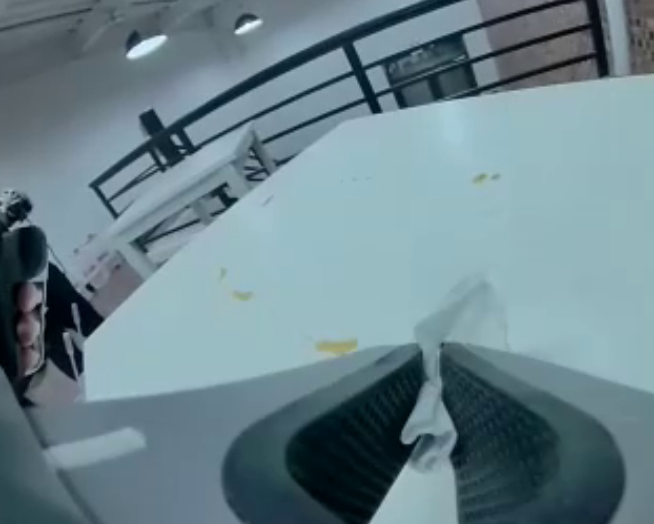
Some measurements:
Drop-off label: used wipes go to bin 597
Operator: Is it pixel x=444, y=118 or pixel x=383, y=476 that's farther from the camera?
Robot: Pixel x=444, y=118.
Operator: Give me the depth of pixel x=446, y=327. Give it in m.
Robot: 0.127 m.
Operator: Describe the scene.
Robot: A gripper holds a thin, whitish tissue or cloth over a white table with several yellow smears on it. Behind the table are a black metal railing, another white table and hanging ceiling lamps. Part of a person's hand is visible at the left edge.
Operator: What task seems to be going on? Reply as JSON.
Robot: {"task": "wiping a stained table with a tissue or cloth"}
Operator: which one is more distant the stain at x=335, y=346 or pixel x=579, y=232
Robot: The stain at x=335, y=346.
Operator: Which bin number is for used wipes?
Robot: Used wipes go to bin 597.
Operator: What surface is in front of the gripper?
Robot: A white tabletop
